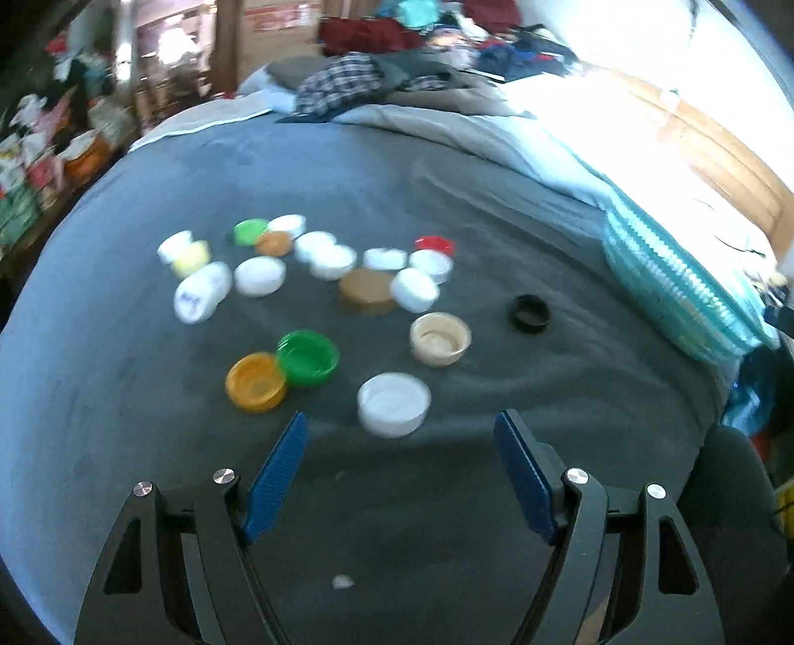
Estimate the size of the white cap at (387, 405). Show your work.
Real span ≈ 3.5 cm
Endpoints: (357, 405), (430, 405)
Span in pixels = 430 - 357 = 73 px
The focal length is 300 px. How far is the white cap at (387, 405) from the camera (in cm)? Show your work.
Distance = focal length · real span / span in pixels = 300 · 3.5 / 73 = 14.4 cm
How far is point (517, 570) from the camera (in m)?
0.100
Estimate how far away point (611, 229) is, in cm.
26.6
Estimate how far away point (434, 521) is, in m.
0.115
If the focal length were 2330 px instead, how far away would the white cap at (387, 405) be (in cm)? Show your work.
Distance = focal length · real span / span in pixels = 2330 · 3.5 / 73 = 111.7 cm
